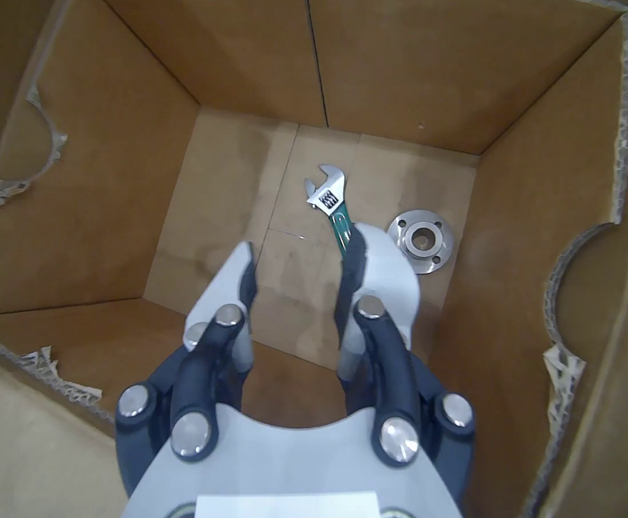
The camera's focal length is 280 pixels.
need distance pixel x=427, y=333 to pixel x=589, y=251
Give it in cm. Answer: 15.2 cm.
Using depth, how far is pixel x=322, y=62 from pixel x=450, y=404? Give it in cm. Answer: 20.3 cm.
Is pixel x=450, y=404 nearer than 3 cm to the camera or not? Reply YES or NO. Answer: NO.
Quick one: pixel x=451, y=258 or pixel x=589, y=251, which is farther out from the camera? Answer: Pixel x=451, y=258.
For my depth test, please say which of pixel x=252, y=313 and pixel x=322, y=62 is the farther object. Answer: Pixel x=252, y=313.
